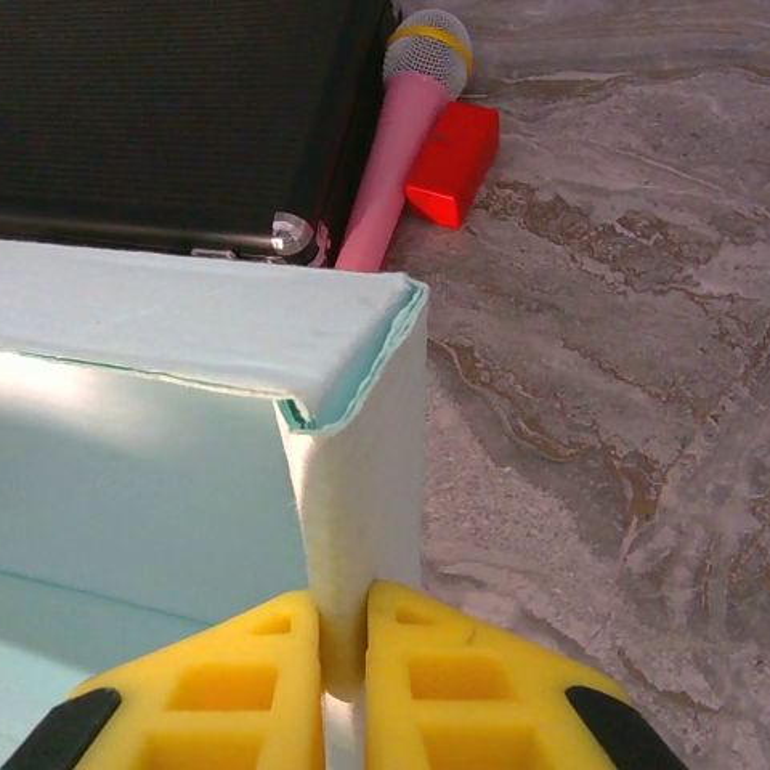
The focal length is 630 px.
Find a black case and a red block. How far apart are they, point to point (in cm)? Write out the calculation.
Black case: pixel (125, 113), depth ≈ 35.9 cm
Red block: pixel (451, 161), depth ≈ 33.2 cm
Difference across the image ≈ 18.6 cm
Depth difference = 35.9 − 33.2 = 2.7 cm
Distance = √(difference across the image² + depth difference²) = √(18.6² + 2.7²) = 18.8 cm
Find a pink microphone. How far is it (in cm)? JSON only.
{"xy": [382, 161], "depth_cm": 34.3}
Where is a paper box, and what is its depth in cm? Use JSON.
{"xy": [77, 466], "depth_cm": 14.6}
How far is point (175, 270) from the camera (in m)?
0.099
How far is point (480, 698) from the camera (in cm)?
7.1
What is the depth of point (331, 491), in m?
0.074
